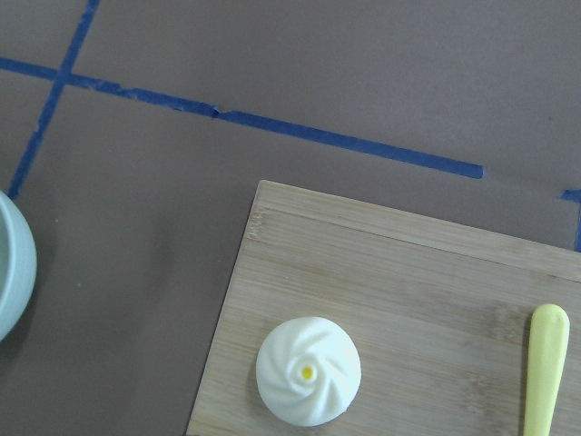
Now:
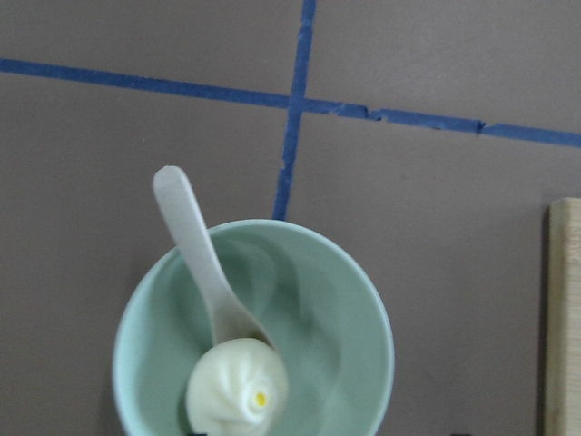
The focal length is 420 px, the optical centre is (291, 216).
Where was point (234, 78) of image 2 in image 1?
[17, 52]
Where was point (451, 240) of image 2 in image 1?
[164, 208]
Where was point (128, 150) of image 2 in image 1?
out of view
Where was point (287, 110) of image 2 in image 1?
[52, 81]
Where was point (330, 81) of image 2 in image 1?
[96, 60]
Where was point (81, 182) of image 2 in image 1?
out of view
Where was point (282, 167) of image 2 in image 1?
[36, 130]
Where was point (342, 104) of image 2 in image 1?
[101, 81]
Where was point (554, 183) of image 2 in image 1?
[270, 169]
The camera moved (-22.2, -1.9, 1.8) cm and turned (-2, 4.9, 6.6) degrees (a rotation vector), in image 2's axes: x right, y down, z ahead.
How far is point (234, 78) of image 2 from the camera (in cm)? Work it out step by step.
In image 1: (17, 52)
Lens distortion: small
With the camera's turn undone = (17, 52) rotated by (2, -4.9, -6.6) degrees = (-61, 61)
Parallax in x = -61 − 234 = -295 px
Pixels from centre = -61 − 291 = -352 px
Depth = (focal length × move right − pixels from centre × move ahead) ÷ parallax = (420 × (-22.2) − (-352) × 1.8) ÷ (-295) = (-9324 − (-633.6)) ÷ (-295) = -8690.4 ÷ (-295) = 29.5 cm
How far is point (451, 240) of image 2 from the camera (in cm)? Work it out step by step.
In image 1: (164, 208)
Lens distortion: small
With the camera's turn undone = (164, 208) rotated by (2, -4.9, -6.6) degrees = (123, 210)
Parallax in x = 123 − 451 = -328 px
Pixels from centre = 123 − 291 = -168 px
Depth = (focal length × move right − pixels from centre × move ahead) ÷ parallax = (420 × (-22.2) − (-168) × 1.8) ÷ (-328) = (-9324 − (-302.4)) ÷ (-328) = -9021.6 ÷ (-328) = 27.5 cm
